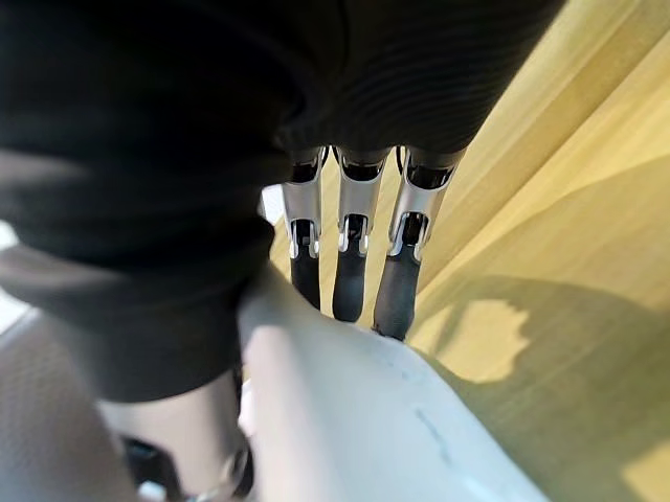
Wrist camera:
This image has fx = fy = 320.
Relative to the camera, pixel (590, 166) is deeper than pixel (207, 427) by 0.032 m.
Pixel (571, 263) lies at roughly 0.079 m from the camera.
Pixel (357, 123) sits 0.066 m from the camera.
The camera sees pixel (550, 341) at a depth of 0.071 m.
Ranking pixel (363, 188) and pixel (310, 35) by depth, the farther comes out as pixel (363, 188).
The segment joining pixel (590, 166) and pixel (363, 188) has a length of 0.070 m.
The segment joining pixel (310, 35) and pixel (571, 263) has a length of 0.079 m.
